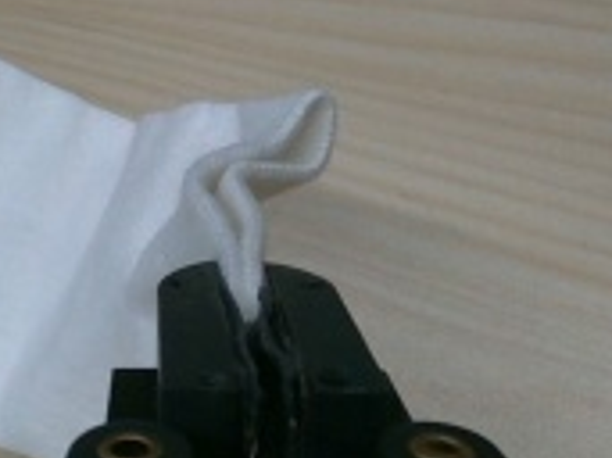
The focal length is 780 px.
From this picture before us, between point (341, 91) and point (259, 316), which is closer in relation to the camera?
point (259, 316)

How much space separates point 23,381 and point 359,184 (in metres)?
0.094

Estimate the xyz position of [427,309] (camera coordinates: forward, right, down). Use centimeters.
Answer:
(17.8, 2.6, 1.8)

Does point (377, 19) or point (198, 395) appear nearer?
point (198, 395)

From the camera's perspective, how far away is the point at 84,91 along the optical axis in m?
0.231

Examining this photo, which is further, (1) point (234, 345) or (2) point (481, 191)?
(2) point (481, 191)

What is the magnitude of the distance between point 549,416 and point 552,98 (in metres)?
0.084

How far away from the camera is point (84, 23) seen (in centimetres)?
24.9

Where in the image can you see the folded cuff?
(255, 187)

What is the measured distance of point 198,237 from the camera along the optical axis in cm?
12.0

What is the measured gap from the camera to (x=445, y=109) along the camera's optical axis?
0.689 feet

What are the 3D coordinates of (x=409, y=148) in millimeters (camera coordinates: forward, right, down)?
(204, 25, -20)

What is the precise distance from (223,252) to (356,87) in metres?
0.118

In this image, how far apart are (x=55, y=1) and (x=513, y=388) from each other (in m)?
0.191

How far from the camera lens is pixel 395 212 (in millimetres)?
194

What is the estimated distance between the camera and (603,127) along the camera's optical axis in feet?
0.659

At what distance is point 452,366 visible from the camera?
6.67 inches

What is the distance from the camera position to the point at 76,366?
0.511 feet
